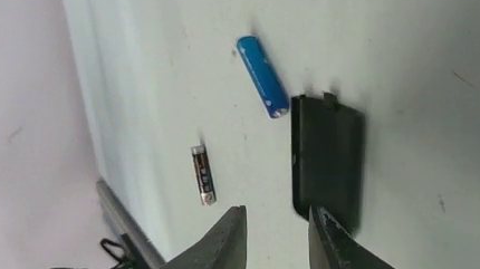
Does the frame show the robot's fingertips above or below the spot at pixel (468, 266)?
Above.
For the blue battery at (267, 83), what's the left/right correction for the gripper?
5 mm left.
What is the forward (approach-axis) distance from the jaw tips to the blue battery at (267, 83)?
Approximately 78 mm.
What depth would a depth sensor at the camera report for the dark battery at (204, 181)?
Approximately 311 mm.
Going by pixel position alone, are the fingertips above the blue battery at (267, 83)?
No.
